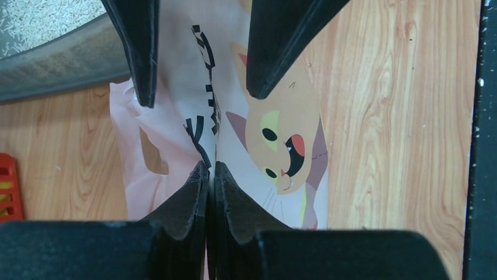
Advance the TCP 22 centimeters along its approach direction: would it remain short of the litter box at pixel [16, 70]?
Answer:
No
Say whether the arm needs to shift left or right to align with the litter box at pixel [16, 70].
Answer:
Left
